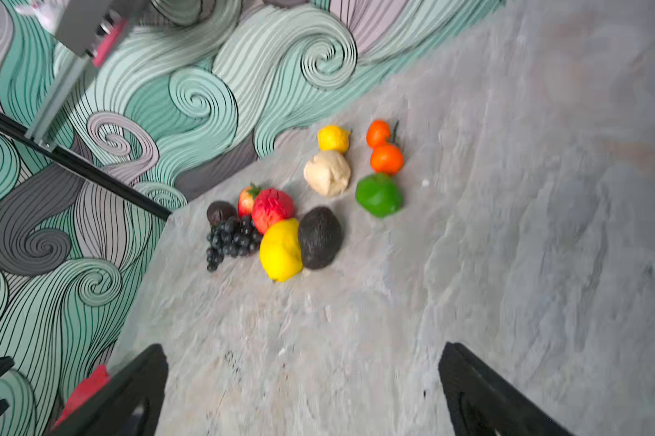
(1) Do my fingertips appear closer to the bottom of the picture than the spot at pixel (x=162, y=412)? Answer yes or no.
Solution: No
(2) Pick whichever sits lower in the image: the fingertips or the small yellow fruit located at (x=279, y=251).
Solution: The fingertips
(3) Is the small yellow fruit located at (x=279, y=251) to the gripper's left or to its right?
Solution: Left
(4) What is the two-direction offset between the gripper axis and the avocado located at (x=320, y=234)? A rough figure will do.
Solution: Right by 26 mm, down by 107 mm
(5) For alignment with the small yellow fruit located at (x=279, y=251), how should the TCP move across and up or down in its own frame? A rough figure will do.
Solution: Left by 28 mm, down by 142 mm
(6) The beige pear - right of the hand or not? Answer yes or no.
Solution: Yes
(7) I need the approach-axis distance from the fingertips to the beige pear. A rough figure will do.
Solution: 314 mm
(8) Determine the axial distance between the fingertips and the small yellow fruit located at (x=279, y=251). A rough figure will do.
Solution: 249 mm
